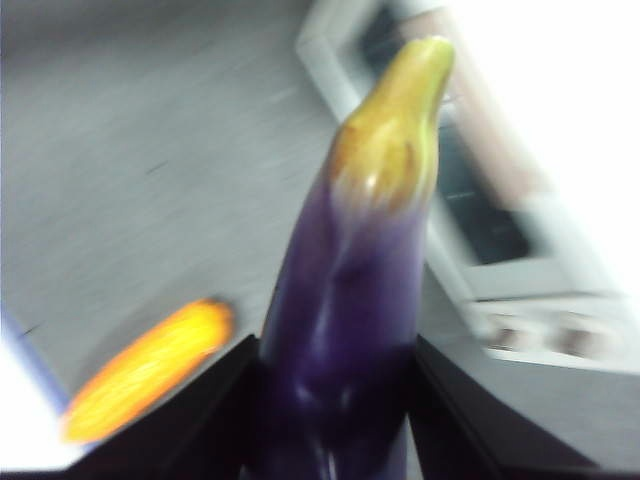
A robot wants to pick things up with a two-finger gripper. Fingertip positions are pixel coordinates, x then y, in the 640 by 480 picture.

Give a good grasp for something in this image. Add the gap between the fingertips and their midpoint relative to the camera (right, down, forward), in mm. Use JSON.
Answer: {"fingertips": [[119, 337], [174, 400]], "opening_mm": 65, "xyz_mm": [-141, 102, 354]}

